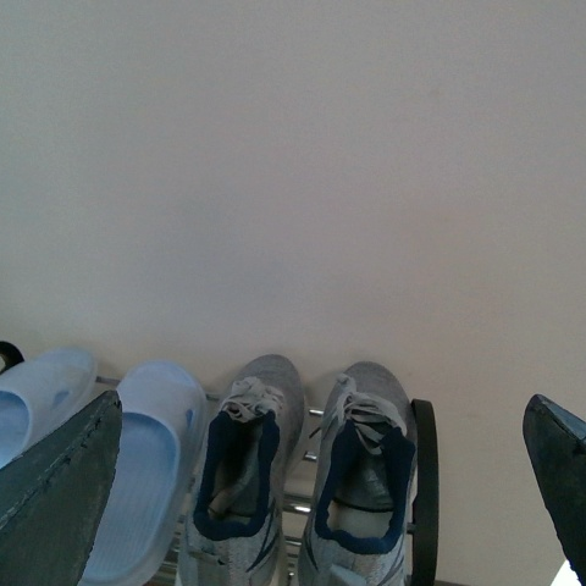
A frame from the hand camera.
> Along the gripper frame's vertical axis, how far is the grey sneaker located at [369, 562] from where the gripper points?
(A) up 22.5 cm
(B) down 22.5 cm
(B) down 22.5 cm
> left shift needed to align gripper with the grey sneaker located at [369, 562]?
(A) No
(B) Yes
(A) No
> If the hand keeps moving straight where it points, how far until the fingertips are level with the grey sneaker located at [369, 562]?
(A) 38.2 cm
(B) 19.9 cm
(C) 73.1 cm
(D) 10.4 cm
(D) 10.4 cm
